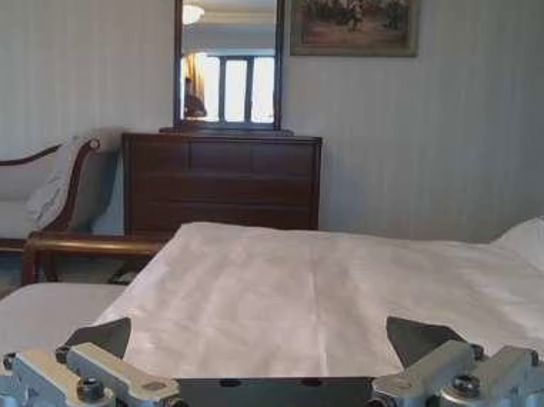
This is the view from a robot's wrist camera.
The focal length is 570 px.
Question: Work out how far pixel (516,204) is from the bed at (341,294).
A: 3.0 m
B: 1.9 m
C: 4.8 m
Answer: A

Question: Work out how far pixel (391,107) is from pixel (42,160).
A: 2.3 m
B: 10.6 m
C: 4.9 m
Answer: A

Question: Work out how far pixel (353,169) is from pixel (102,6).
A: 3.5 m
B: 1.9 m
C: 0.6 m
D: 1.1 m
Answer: B

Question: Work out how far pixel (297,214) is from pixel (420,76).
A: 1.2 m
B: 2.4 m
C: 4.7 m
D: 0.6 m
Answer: A

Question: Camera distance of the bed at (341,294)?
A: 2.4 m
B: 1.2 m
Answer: B

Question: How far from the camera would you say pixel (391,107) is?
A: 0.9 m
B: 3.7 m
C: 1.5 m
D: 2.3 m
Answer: B

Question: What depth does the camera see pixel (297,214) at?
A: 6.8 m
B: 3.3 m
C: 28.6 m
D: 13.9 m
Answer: B

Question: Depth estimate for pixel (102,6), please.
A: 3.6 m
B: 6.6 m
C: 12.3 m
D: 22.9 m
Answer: A

